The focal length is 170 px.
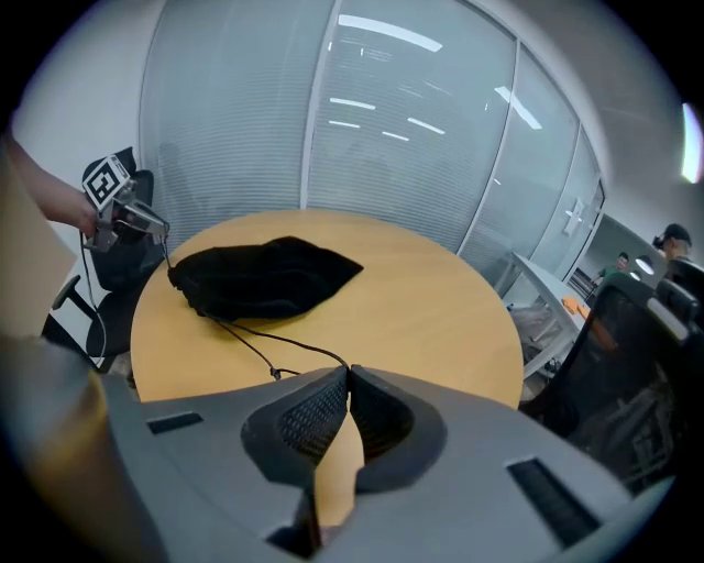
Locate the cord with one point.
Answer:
(254,332)

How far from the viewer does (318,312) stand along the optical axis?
256 mm

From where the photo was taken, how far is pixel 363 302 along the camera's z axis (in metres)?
0.29

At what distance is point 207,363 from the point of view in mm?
154

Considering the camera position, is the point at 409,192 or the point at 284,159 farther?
the point at 409,192

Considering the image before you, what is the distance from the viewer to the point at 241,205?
760mm

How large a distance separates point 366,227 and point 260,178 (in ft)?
1.99

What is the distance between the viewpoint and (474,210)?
0.91m

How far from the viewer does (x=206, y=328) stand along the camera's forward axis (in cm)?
19.0

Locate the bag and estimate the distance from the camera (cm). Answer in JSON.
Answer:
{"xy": [265, 275], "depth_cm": 28.6}

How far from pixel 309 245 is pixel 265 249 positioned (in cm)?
10.6

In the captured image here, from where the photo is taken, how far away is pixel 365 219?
31.12 inches

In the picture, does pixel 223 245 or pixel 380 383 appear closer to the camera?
pixel 380 383

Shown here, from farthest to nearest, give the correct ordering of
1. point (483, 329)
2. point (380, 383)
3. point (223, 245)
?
point (223, 245) > point (483, 329) > point (380, 383)

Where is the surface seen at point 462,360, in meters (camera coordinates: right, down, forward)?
(0.177, 0.121, 0.224)

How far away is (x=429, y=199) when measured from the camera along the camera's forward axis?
0.85 m

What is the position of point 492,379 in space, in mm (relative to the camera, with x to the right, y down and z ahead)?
(225, 153, 196)

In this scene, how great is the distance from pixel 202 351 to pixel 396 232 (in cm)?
73.3

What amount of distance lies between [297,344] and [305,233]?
1.293ft
